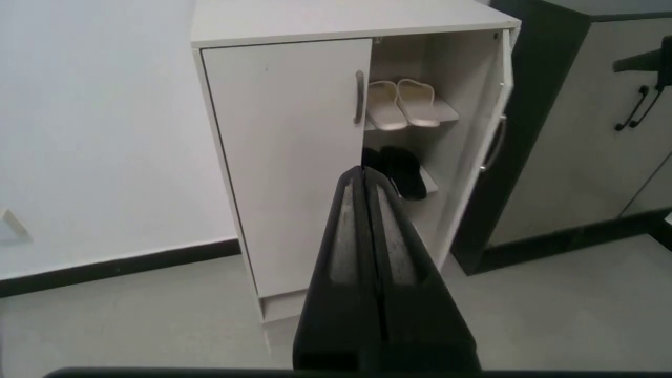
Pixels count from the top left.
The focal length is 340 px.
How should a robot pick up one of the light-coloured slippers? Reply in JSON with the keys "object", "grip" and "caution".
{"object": "light-coloured slipper", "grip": "pinch the edge of the upper or sole gently", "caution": "avoid hitting the shelf or door while pulling it out"}

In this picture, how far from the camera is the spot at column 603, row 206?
~102.6 centimeters.

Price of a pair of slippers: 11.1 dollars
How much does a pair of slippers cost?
11.1 dollars

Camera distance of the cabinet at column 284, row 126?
~52.6 centimeters.

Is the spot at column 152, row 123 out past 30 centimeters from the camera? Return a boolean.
True

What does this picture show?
A dark gripper points towards a white cabinet with one door open, revealing footwear on its shelves.

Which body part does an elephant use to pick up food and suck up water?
An elephant uses its trunk.

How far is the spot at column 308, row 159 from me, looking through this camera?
~58.3 centimeters.

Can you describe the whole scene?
A white two-door cabinet stands against a pale wall with a dark skirting board, on a light, smooth floor. Its right door is open, showing light slippers on one shelf and dark footwear below. A black gripper reaches in from the bottom of the view, and more pale panels with dark trim and dark handles are on the right.

